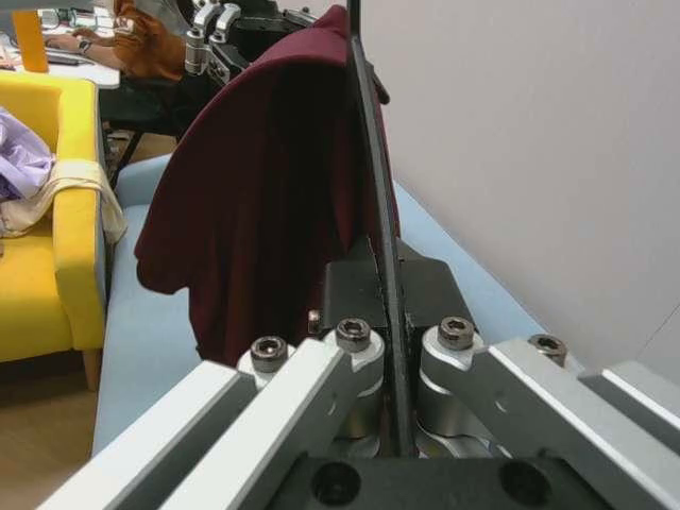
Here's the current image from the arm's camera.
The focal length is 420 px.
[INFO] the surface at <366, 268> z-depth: 16.3 centimeters
